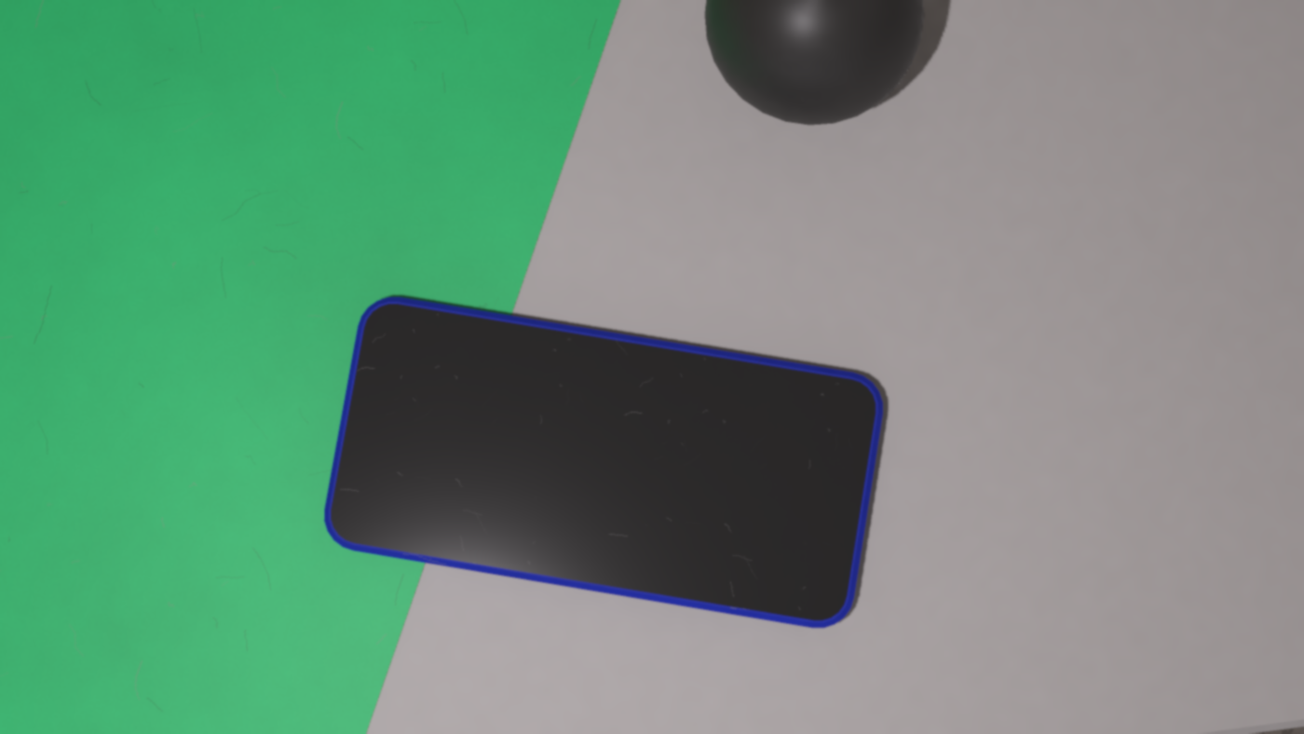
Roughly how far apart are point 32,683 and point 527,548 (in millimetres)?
136

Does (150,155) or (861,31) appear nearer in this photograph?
(861,31)

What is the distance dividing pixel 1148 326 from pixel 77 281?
28.9 cm

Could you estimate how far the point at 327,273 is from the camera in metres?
0.575

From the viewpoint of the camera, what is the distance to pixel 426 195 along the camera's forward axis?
57.7cm

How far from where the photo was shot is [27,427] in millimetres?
571

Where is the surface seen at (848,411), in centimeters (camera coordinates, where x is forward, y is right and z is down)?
(56.2, 5.2, 1.2)

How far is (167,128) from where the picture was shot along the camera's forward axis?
579 millimetres

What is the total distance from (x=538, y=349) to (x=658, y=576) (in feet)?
0.222

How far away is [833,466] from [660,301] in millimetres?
64

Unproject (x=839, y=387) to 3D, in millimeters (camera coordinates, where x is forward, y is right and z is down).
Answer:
(563, 50, 6)

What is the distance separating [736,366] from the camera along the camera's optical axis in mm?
564

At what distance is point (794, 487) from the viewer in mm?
560

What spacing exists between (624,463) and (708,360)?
0.035 meters

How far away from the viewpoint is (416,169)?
0.578 meters

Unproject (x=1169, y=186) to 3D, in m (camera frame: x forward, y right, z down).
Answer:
(0.577, 0.140, -0.049)

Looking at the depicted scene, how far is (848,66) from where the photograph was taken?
1.743ft

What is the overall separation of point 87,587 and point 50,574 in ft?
0.034

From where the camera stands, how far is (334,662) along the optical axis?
1.852 feet

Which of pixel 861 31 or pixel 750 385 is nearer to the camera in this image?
pixel 861 31
